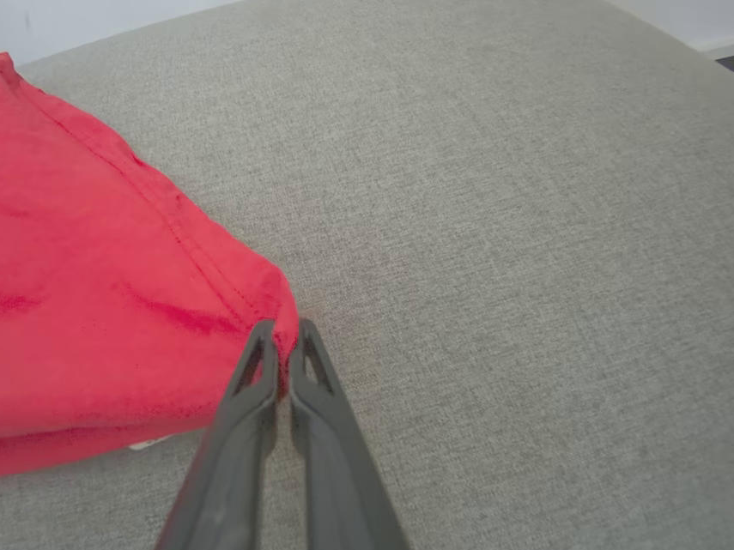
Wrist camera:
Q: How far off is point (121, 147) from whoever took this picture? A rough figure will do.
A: About 8 in from the camera.
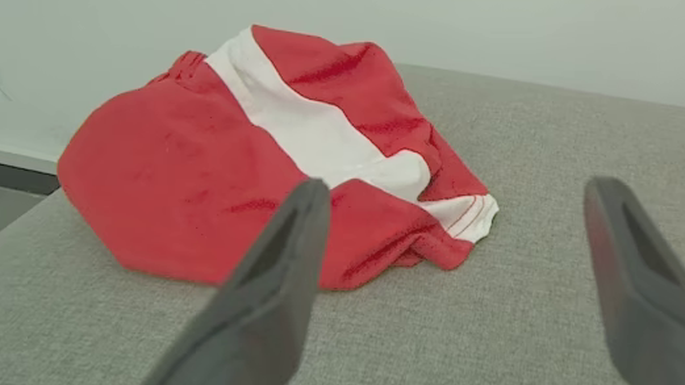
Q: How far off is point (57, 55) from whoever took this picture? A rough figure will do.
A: About 33 in from the camera.
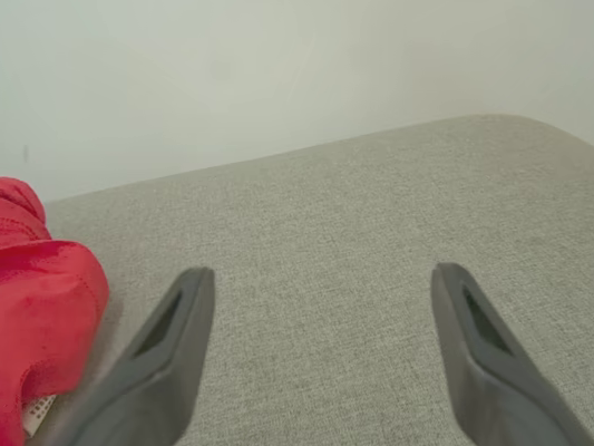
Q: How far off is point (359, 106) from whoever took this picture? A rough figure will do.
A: About 25 in from the camera.
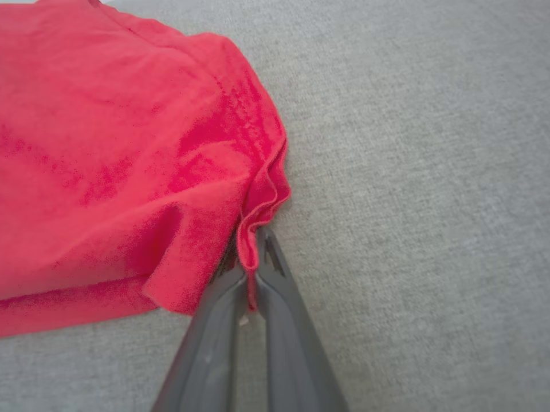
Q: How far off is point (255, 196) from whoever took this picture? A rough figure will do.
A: About 4 in from the camera.
